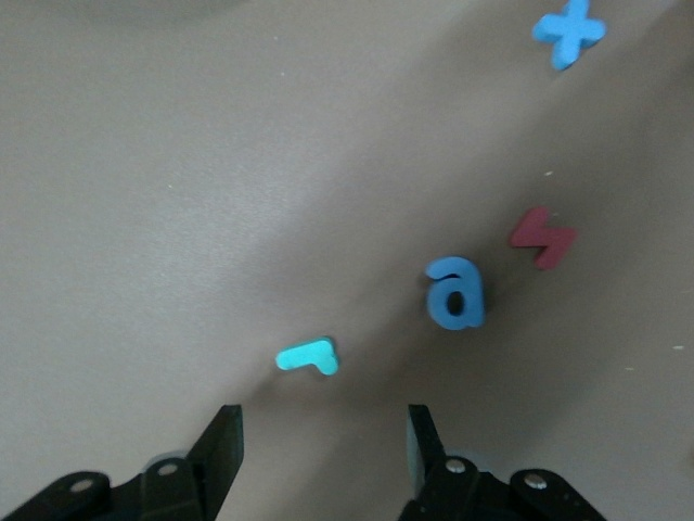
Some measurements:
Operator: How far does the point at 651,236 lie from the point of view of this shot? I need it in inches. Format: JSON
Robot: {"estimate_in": 8.0}
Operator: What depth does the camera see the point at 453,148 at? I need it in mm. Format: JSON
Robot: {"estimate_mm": 193}
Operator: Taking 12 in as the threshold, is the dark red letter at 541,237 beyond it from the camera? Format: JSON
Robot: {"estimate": false}
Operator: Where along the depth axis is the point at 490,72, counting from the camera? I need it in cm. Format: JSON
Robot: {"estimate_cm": 19.2}
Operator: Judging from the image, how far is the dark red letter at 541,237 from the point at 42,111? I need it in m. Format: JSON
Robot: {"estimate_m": 0.226}
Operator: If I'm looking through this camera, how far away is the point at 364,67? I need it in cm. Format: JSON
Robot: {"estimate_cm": 18.8}
